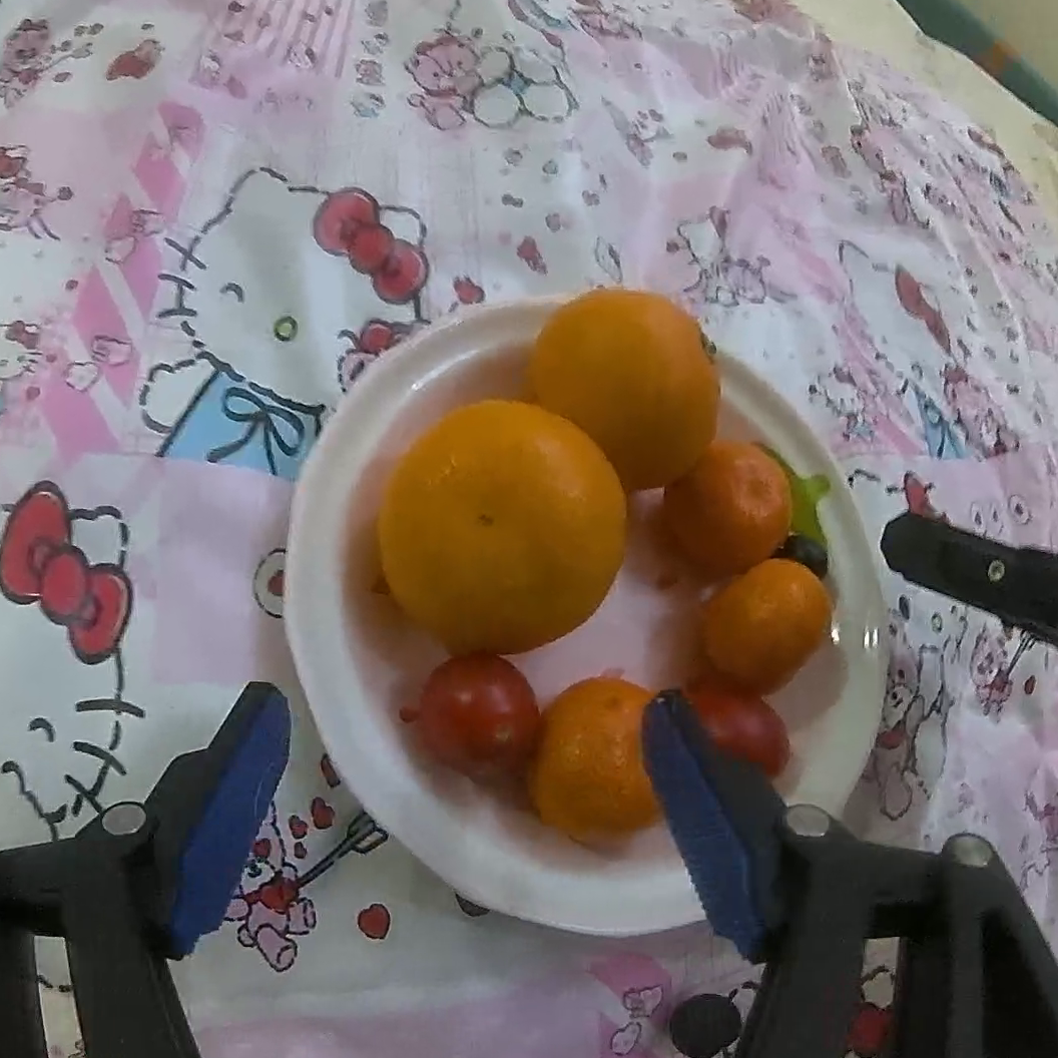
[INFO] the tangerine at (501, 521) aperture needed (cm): 6
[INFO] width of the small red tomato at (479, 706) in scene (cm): 3
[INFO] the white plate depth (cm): 15
